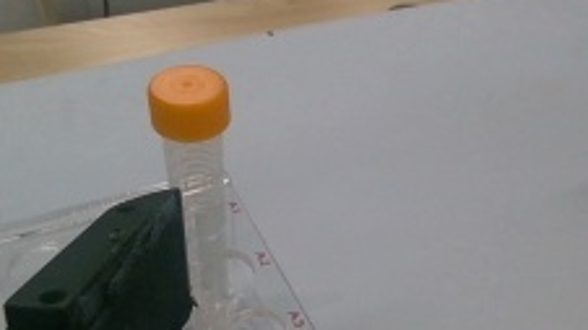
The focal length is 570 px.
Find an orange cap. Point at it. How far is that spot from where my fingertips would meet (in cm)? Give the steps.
Where the fingertips would meet: pixel (393, 223), depth ≈ 11.2 cm
Orange cap: pixel (188, 89), depth ≈ 14.5 cm
Forward = object depth − fingertip depth = 14.5 − 11.2 = 3.3 cm
Right of the fingertips ≈ -5.0 cm
Down from the fingertips ≈ -3.4 cm
Total distance = √(forward² + right² + down²) = √(3.3² + (-5.0)² + (-3.4)²) = 6.9 cm
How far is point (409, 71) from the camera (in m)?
0.393
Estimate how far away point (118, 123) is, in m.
0.322
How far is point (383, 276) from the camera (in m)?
0.264
